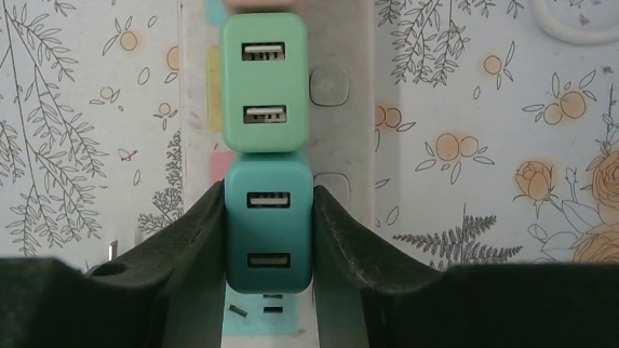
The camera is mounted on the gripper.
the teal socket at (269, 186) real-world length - 40 mm
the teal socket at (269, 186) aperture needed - 21 mm
